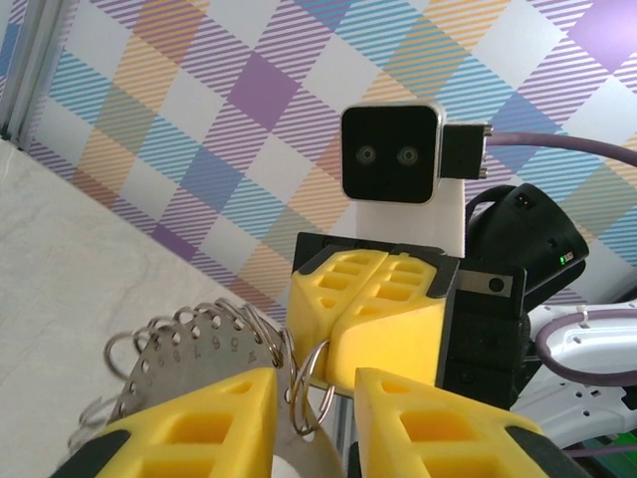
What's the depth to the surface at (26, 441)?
34.6 cm.
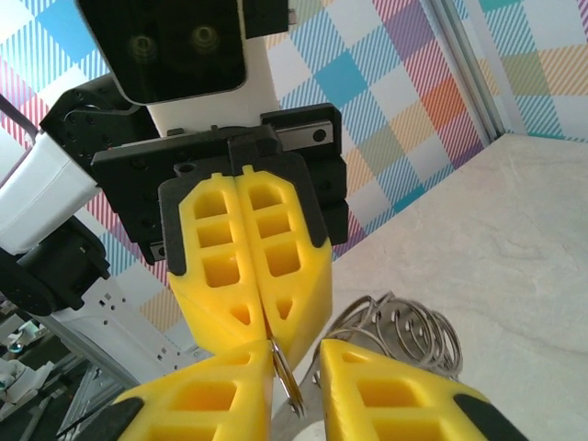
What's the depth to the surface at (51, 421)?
103.4 cm.
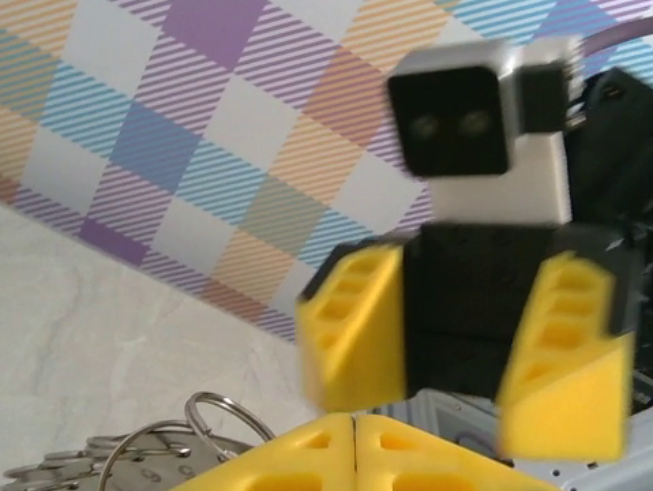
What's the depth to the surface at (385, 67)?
59.4 cm.
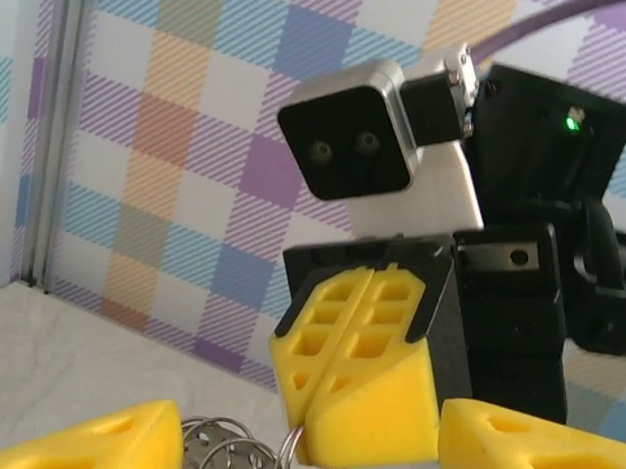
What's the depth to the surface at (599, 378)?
71.9 cm.
